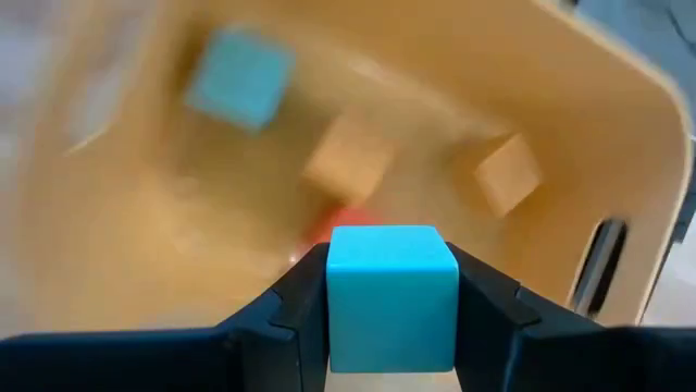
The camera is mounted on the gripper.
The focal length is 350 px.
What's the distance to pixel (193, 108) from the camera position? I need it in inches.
6.2 in, roughly.
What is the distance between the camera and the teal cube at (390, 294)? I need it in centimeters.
Estimated at 8.0 cm.
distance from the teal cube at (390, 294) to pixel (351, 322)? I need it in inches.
~0.4 in
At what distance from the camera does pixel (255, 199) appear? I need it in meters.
About 0.170 m from the camera.
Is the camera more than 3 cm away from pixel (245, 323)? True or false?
True.
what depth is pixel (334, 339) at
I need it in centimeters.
Depth: 8.2 cm.
